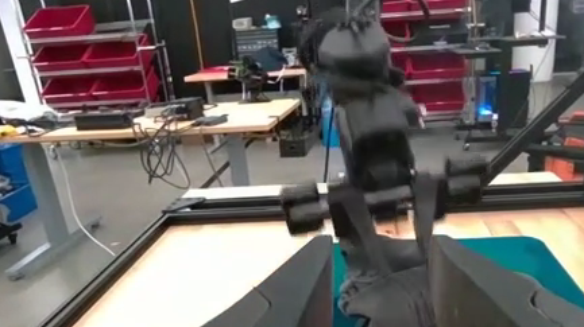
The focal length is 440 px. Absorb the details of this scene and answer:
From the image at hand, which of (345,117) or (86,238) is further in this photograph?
(86,238)

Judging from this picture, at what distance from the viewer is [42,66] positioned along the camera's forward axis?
4741 mm

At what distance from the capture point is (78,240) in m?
3.062

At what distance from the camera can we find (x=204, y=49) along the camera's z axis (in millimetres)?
5097

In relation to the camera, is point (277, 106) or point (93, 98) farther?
point (93, 98)

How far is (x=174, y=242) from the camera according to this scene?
0.726 metres

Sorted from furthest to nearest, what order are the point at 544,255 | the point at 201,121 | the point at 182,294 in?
the point at 201,121 > the point at 182,294 > the point at 544,255

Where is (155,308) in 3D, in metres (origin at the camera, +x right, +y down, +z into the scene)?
(-0.165, 0.179, 0.548)

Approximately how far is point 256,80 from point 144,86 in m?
1.823

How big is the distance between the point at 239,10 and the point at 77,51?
1726 mm

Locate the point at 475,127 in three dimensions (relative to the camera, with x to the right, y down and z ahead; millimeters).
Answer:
(1952, -390, 4463)

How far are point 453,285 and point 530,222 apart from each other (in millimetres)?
666

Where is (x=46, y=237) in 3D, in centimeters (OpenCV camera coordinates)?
(-167.8, 51.6, 319.5)

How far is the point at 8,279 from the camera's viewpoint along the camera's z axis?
264.2 centimetres

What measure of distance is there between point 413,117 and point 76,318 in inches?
18.43

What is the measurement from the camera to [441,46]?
445.0 centimetres

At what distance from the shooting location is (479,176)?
1.230 ft

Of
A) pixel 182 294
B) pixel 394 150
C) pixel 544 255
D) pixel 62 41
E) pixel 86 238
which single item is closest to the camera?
pixel 394 150

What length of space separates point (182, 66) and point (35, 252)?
112.15 inches

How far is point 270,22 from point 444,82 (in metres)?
2.006

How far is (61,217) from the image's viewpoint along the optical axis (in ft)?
9.808

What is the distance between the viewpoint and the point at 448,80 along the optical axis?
4.573 metres

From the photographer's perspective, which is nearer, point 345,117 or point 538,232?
point 345,117
